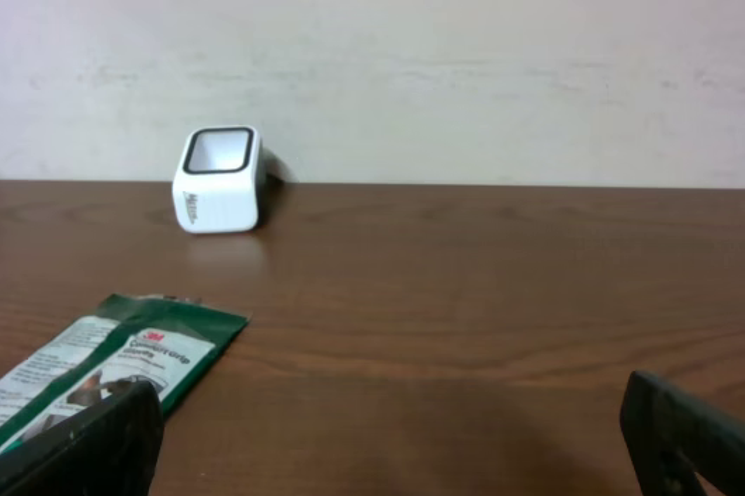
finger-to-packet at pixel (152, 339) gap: 11 inches
